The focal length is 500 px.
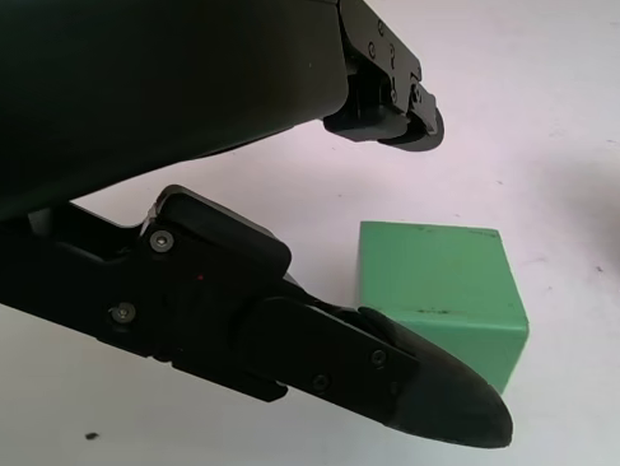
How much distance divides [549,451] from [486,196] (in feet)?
0.432

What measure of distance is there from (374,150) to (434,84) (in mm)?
96

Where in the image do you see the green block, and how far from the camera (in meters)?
[443,297], 0.147 meters

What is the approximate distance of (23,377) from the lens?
0.182m

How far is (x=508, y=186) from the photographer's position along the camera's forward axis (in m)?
0.264

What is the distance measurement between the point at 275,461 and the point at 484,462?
6.6 cm

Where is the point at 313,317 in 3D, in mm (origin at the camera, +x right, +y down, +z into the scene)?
(1, 15, 89)

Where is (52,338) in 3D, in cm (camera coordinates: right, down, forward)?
(-10.1, 4.1, 19.5)

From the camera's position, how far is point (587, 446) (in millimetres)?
162

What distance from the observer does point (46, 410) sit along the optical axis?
17.3cm

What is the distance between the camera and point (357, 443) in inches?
6.45

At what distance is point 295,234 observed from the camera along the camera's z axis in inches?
9.37

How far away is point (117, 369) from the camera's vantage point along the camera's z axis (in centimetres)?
18.4

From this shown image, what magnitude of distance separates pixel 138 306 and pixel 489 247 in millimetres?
120

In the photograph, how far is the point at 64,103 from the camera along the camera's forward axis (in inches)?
1.96

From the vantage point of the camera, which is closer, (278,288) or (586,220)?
(278,288)

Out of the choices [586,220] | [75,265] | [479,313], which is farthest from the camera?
[586,220]

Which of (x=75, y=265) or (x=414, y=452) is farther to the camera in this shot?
(x=414, y=452)
